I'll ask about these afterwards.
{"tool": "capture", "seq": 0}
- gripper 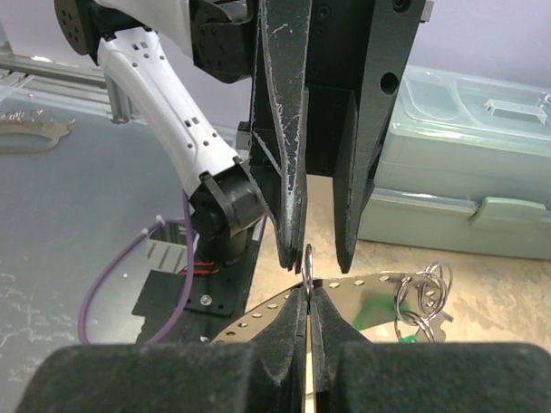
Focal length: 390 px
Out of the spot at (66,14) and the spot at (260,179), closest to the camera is the spot at (260,179).
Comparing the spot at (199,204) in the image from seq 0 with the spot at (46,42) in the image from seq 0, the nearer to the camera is the spot at (199,204) in the image from seq 0.
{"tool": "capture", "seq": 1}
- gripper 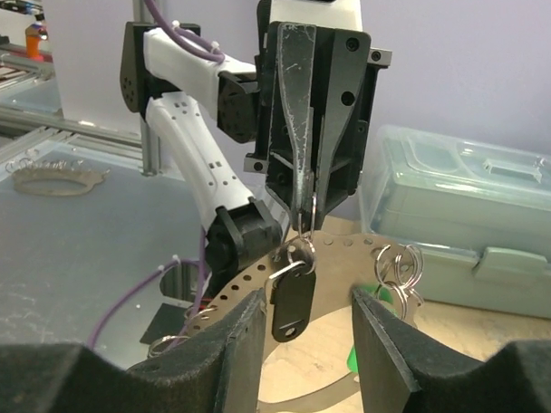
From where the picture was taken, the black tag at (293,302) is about 18.7 centimeters away.
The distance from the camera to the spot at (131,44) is 51.2 centimeters.
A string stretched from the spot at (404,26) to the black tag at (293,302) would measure 55.9 centimeters.
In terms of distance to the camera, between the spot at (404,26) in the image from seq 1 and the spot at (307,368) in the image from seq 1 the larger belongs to the spot at (404,26) in the image from seq 1.
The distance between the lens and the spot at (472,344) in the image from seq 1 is 54.4 centimeters.
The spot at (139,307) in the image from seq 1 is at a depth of 53.4 centimeters.
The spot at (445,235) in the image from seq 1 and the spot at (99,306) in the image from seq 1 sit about 47.5 centimeters from each other.
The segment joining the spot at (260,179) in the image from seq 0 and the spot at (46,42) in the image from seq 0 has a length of 91.0 centimeters.
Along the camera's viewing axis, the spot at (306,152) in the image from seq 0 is 20.8 centimeters out.
